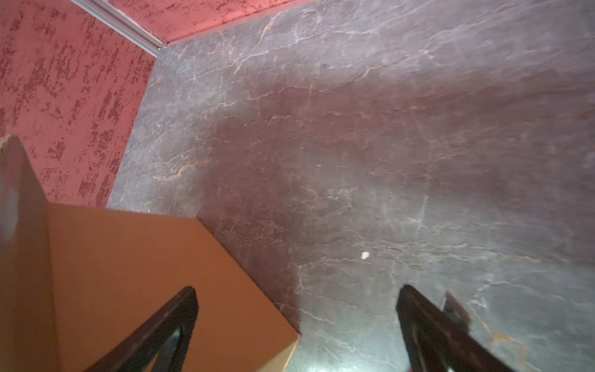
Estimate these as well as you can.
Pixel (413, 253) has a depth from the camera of 17.0 centimeters.
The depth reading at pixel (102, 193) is 59.6 centimeters.
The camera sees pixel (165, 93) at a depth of 49.6 centimeters.
